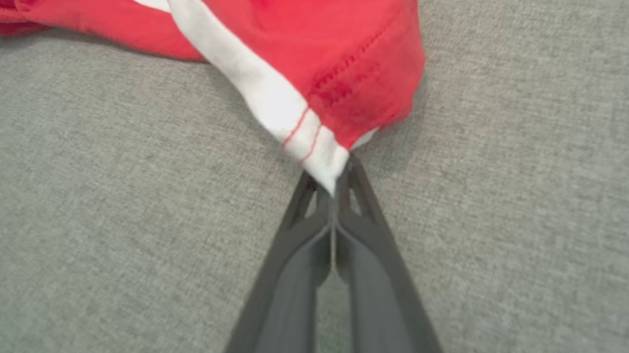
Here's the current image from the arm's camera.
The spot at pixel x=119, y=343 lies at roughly 10.8 cm from the camera.
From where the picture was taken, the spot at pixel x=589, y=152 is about 9.4 cm away.
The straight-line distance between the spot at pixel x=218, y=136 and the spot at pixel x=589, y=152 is 10.2 cm.
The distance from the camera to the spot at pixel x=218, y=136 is 12.8 cm.
